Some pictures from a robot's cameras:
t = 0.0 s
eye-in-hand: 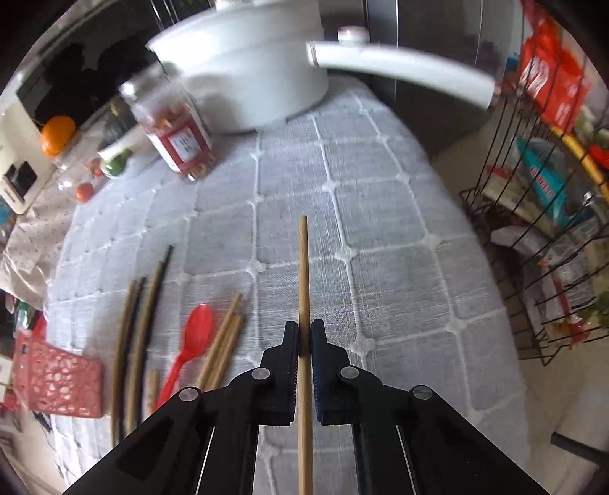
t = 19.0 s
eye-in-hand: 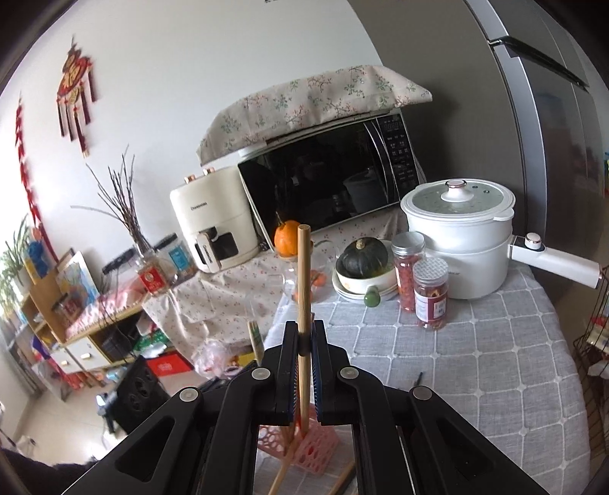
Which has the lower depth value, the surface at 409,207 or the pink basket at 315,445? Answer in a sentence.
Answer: Looking at the surface at 409,207 and the pink basket at 315,445, the camera sits closer to the pink basket at 315,445.
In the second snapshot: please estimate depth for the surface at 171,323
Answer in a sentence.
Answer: The distance from the camera to the surface at 171,323 is 69.7 cm.
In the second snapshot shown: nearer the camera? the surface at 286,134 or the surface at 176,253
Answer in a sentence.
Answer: For the surface at 286,134 versus the surface at 176,253, closer to the camera is the surface at 286,134.
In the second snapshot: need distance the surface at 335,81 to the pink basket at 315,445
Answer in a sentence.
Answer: Measured point to point, the surface at 335,81 and the pink basket at 315,445 are 67.0 cm apart.
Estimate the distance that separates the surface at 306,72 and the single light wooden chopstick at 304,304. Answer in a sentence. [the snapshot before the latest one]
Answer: From the surface at 306,72 to the single light wooden chopstick at 304,304 it is 26.1 cm.
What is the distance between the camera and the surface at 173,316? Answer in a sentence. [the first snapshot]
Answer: The surface at 173,316 lies at roughly 17.3 cm from the camera.
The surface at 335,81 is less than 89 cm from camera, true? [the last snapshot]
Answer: yes
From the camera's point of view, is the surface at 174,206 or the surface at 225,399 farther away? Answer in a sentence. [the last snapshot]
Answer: Measured from the camera, the farther of the surface at 225,399 and the surface at 174,206 is the surface at 174,206.
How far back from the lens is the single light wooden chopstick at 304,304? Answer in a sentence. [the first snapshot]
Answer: The single light wooden chopstick at 304,304 appears at a camera distance of 12.2 cm.
